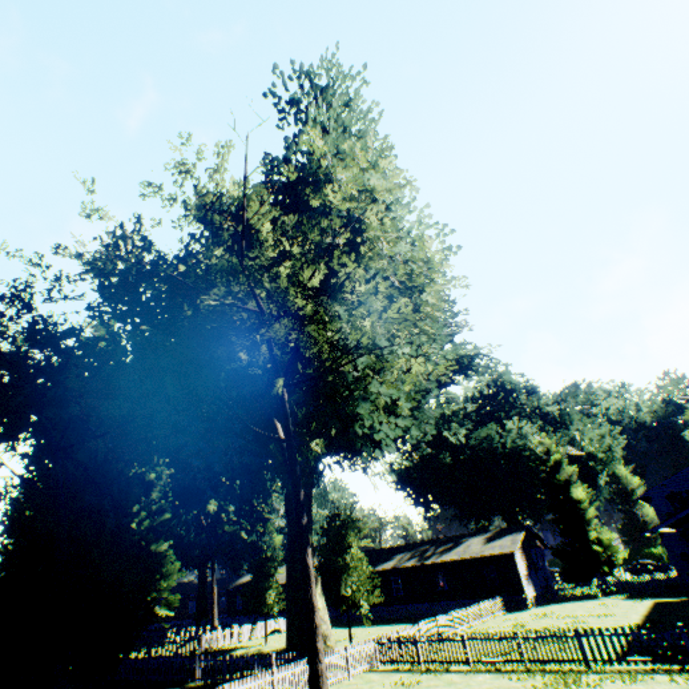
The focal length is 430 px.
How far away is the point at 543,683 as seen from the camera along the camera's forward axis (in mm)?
16539

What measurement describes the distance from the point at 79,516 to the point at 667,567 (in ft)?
217

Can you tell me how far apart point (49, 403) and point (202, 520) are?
4323 centimetres

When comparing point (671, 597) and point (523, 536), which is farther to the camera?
point (523, 536)

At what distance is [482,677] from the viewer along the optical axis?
1839cm

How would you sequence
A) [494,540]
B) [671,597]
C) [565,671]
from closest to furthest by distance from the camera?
[565,671]
[671,597]
[494,540]

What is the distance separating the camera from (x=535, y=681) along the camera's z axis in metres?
17.0

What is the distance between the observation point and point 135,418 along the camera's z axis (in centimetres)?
2010

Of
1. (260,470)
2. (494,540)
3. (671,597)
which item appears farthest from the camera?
(494,540)

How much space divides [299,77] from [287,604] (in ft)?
115

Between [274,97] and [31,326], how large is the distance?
791 inches

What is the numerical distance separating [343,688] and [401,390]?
43.1ft

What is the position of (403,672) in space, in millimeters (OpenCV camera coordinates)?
(2695, 15359, 20934)

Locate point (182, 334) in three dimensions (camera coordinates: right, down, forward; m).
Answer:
(-6.75, -0.44, 17.30)

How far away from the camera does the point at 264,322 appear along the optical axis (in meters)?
14.4

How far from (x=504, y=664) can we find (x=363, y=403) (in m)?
12.7

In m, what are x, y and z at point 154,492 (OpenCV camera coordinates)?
(-24.04, 18.60, 53.23)

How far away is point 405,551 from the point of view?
4885 centimetres

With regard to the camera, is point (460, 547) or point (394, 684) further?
point (460, 547)

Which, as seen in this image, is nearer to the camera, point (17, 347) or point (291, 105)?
point (17, 347)

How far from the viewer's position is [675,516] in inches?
853

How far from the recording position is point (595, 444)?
56.7m

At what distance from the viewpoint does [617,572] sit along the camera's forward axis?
52.2 m
